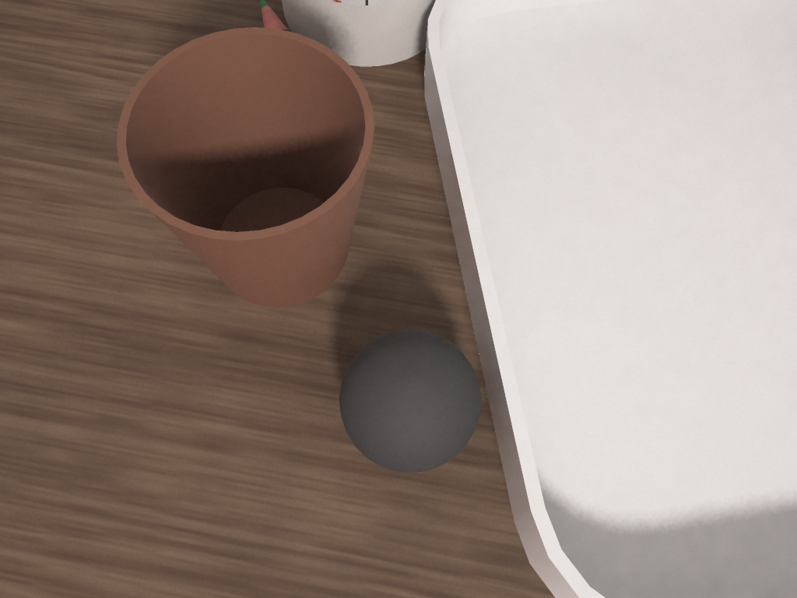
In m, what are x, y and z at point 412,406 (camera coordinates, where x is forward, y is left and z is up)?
(0.245, -0.005, -0.036)

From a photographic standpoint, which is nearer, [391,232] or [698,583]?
[698,583]

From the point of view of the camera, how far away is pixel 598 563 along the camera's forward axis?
27.2cm

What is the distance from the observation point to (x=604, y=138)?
0.346 m

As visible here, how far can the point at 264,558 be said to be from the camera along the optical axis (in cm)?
27.4

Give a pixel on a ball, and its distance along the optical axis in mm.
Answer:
(410,401), 245 mm

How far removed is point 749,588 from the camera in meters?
0.269

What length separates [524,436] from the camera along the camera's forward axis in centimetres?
25.8

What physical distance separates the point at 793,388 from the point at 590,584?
0.385 feet

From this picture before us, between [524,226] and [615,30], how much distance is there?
124mm

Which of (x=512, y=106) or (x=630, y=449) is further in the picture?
(x=512, y=106)

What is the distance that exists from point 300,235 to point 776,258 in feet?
0.704

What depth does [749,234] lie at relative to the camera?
32.7cm

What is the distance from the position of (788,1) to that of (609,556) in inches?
11.76

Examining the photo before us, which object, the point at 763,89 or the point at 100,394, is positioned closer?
the point at 100,394

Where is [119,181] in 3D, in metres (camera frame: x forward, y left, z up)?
(0.336, 0.128, 0.054)

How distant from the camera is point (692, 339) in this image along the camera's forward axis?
30.7cm

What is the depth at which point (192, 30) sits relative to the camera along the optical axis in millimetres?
371
